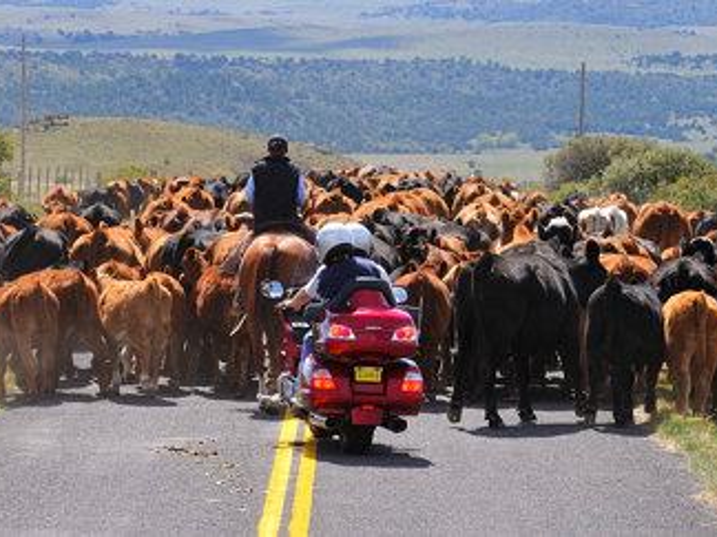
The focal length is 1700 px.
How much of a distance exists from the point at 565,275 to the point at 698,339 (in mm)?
1737

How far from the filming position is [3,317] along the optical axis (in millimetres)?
16313

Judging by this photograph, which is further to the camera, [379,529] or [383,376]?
[383,376]

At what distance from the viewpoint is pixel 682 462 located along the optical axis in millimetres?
12496

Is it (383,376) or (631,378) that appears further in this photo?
(631,378)

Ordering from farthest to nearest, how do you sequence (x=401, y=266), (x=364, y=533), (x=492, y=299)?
(x=401, y=266) > (x=492, y=299) > (x=364, y=533)

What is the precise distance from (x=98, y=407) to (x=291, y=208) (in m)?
2.61

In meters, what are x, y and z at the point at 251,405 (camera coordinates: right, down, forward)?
(-0.99, 1.26, 15.56)

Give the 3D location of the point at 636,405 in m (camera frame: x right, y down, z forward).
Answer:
(2.64, 1.31, 16.29)

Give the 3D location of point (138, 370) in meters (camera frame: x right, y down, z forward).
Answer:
(-2.30, 1.07, 17.66)

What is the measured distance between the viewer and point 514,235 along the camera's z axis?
24220mm

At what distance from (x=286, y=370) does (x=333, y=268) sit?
103 inches

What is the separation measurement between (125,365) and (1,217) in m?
13.0

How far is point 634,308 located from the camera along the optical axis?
48.8 ft

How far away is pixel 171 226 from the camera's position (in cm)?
2629

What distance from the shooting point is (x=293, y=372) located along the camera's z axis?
1339 centimetres

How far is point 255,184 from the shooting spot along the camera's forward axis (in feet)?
52.3

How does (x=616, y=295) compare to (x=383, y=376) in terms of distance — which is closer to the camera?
(x=383, y=376)

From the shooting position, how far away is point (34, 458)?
11.9m

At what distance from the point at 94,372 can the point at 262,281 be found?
15.9 ft

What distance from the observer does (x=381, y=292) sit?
1207 centimetres

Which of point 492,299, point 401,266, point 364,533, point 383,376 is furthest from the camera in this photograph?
point 401,266

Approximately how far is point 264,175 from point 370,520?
6.54 meters
